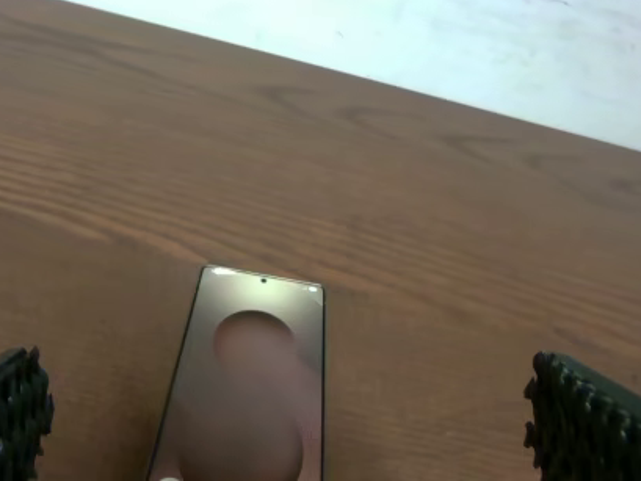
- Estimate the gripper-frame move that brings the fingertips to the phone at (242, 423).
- 2.8 cm left, 13.6 cm down and 10.4 cm forward
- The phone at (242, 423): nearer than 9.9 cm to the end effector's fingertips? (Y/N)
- N
